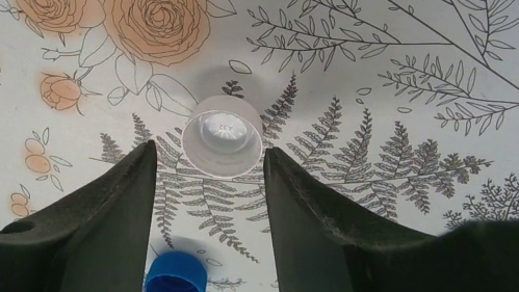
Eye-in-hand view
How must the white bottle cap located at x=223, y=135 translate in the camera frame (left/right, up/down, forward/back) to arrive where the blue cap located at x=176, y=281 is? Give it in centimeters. left: 2.3 centimetres, then down: 8.0 centimetres, then forward: 4.9 centimetres
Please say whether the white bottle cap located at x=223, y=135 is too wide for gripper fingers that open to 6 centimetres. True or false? false
